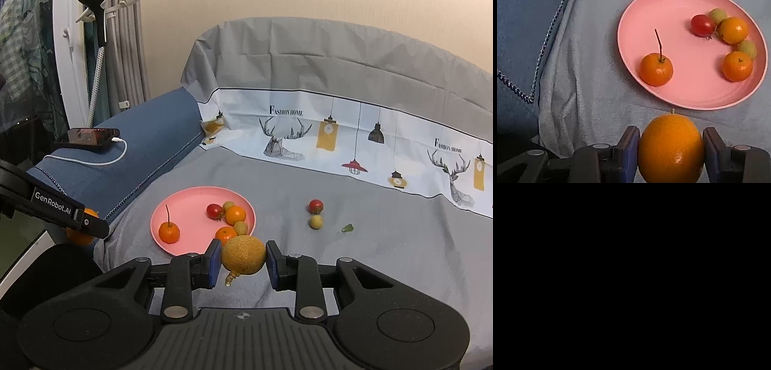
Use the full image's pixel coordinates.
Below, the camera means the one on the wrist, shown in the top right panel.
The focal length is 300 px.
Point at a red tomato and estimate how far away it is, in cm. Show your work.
Pixel: (703, 25)
Endpoints: (691, 20), (714, 31)
Apparent size = √((714 - 691)² + (31 - 20)²) = 25 px
True size ≈ 3.5 cm
Distance from the camera = focal length · true size / apparent size = 300 · 3.5 / 25 = 42.0 cm
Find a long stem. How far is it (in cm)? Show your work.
Pixel: (656, 69)
Endpoints: (646, 55), (673, 66)
Apparent size = √((673 - 646)² + (66 - 55)²) = 29 px
True size ≈ 3.3 cm
Distance from the camera = focal length · true size / apparent size = 300 · 3.3 / 29 = 34.1 cm
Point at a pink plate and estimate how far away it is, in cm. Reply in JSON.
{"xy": [641, 20], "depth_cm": 39.9}
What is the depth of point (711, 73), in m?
0.383
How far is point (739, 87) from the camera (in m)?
0.374
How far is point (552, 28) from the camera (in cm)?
34.4
